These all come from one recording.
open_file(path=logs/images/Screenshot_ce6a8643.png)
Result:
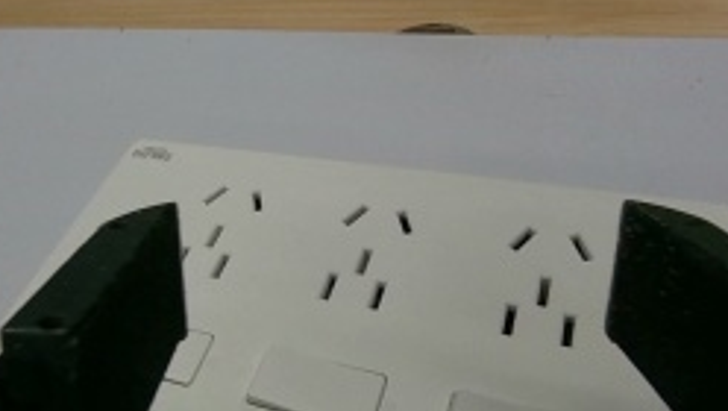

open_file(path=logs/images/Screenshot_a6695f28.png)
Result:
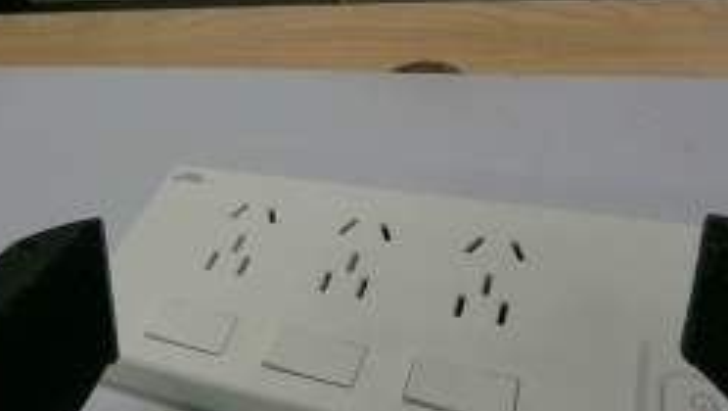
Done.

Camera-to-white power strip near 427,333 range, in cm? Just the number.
18.8
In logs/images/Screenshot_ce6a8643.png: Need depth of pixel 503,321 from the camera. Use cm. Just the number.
14.6
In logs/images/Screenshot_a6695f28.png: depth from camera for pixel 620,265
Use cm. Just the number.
19.2
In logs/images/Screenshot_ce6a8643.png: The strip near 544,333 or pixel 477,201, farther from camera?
pixel 477,201
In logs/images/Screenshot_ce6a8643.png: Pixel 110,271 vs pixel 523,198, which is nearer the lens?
pixel 110,271
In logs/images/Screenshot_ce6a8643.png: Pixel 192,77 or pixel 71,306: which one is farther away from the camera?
pixel 192,77
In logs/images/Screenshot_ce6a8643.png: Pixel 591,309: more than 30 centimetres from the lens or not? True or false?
false
